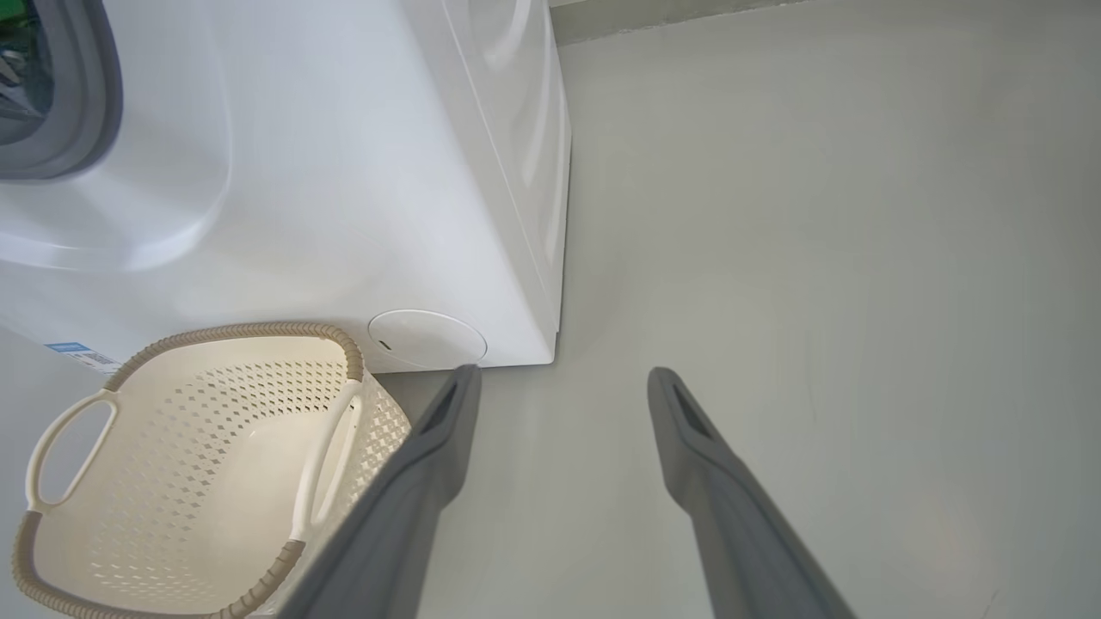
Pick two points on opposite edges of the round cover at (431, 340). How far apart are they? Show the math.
Real size ≈ 10.3 cm
Edges: (372, 340), (483, 340)
Size in pixels = 483 - 372 = 111 px
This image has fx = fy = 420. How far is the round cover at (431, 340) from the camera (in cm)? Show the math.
Depth = focal length * real size / size in pixels = 420 * 10.3 / 111 = 39.0 cm
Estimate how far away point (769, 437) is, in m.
0.339
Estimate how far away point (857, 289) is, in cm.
39.3
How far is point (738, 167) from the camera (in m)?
0.517
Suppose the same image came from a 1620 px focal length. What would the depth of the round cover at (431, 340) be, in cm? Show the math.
Depth = focal length * real size / size in pixels = 1620 * 10.3 / 111 = 150.3 cm
